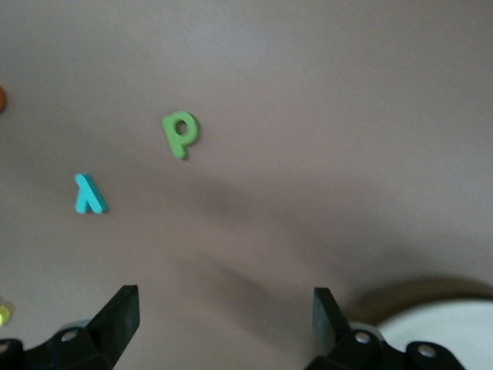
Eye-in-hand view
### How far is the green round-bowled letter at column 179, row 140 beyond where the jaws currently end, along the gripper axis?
Approx. 0.070 meters.

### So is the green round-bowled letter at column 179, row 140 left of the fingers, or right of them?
My answer: left.

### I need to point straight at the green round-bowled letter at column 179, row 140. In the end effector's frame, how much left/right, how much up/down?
You'd move 0.040 meters to the left and 0.086 meters up.

